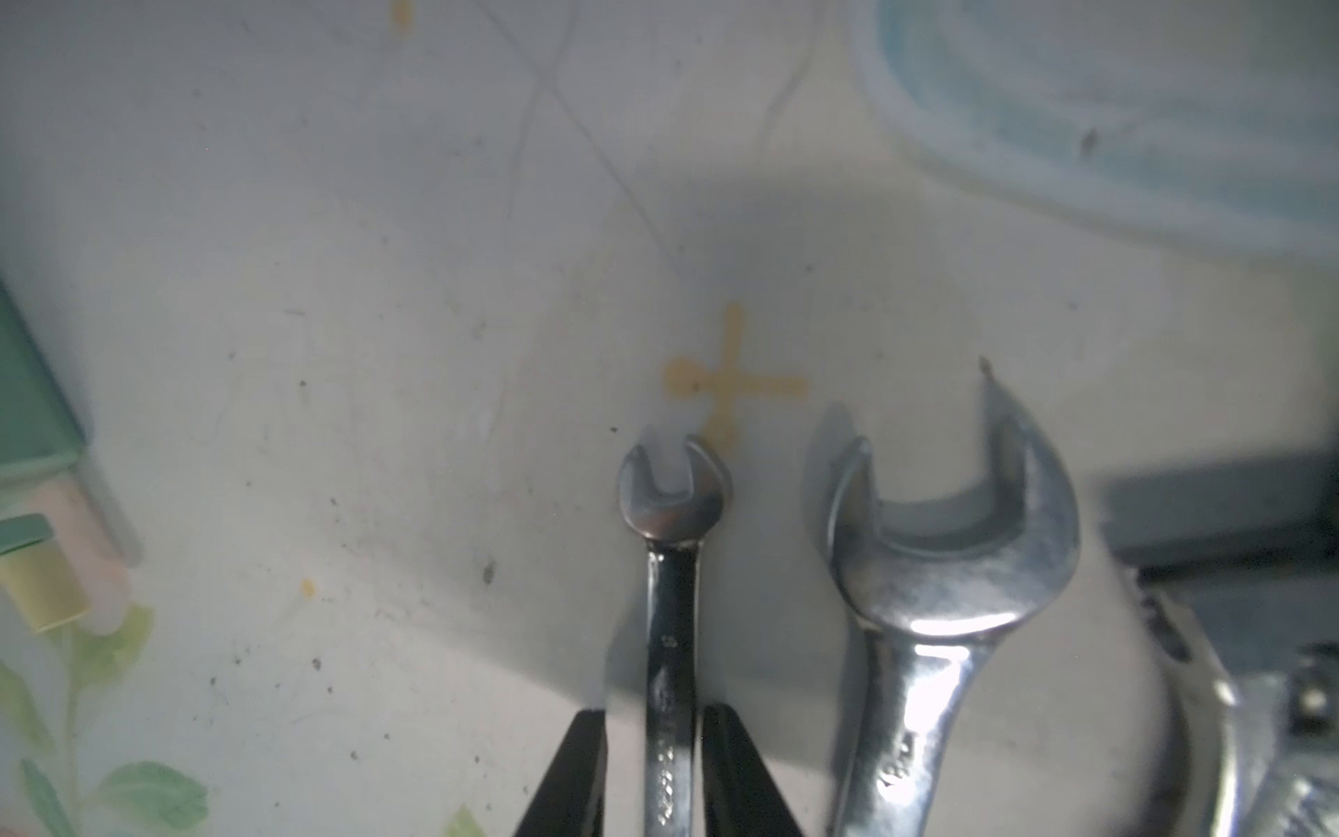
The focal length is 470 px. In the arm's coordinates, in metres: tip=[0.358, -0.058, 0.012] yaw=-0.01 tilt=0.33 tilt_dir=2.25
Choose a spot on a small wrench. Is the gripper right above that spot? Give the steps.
Small wrench: pixel (673, 582)
Going straight down, the gripper lands at: (655, 711)
Error right in the image: about 0.003 m
Error up in the image: about 0.027 m
Image right, in the arm's axes = (cos(yaw), sin(yaw)) = (cos(-0.01), sin(-0.01)) = (1.000, -0.010)
Image up, in the arm's axes = (-sin(yaw), cos(yaw)) = (0.010, 1.000)
Move = error right * image right + error up * image up = 0.003 * (1.000, -0.010) + 0.027 * (0.010, 1.000) = (0.003, 0.027) m
Target = tip + move = (0.358, -0.058) + (0.003, 0.027) = (0.361, -0.031) m
Distance to move = sqrt(0.003^2 + 0.027^2) = 0.027 m
Lined up (within 0.02 m)? 0.027 >= 0.02, so no
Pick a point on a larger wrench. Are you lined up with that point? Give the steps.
Larger wrench: pixel (933, 582)
Going straight down, the gripper lands at: (655, 711)
Error right in the image: about 0.048 m
Error up in the image: about 0.031 m
Image right, in the arm's axes = (cos(yaw), sin(yaw)) = (cos(-0.01), sin(-0.01)) = (1.000, -0.010)
Image up, in the arm's axes = (-sin(yaw), cos(yaw)) = (0.010, 1.000)
Move = error right * image right + error up * image up = 0.048 * (1.000, -0.010) + 0.031 * (0.010, 1.000) = (0.048, 0.031) m
Target = tip + move = (0.358, -0.058) + (0.048, 0.031) = (0.406, -0.027) m
Distance to move = sqrt(0.048^2 + 0.031^2) = 0.057 m
Lined up (within 0.02 m)? 0.057 >= 0.02, so no
